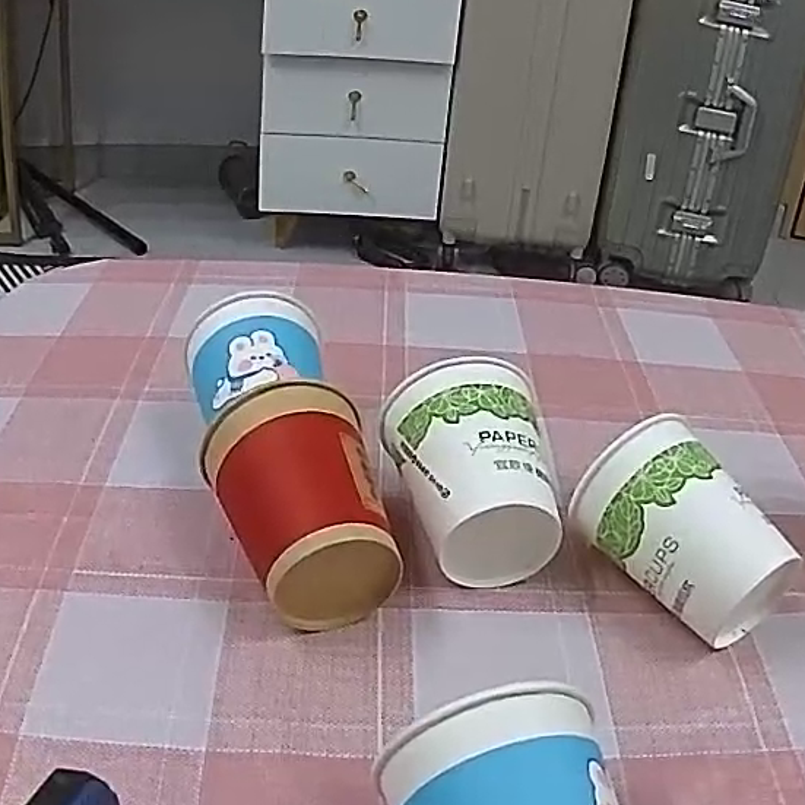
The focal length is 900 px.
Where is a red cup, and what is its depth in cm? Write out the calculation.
Location: (285, 469)
Opposite edges: (264, 389), (337, 627)
Span in pixels = √((337 − 264)² + (627 − 389)²) = 249 px
Actual span ≈ 10.4 cm
Depth = focal length × actual span ÷ span in pixels = 900 × 10.4 ÷ 249 = 37.6 cm
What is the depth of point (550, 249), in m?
1.718
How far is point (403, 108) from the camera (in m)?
1.528
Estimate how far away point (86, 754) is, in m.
0.300
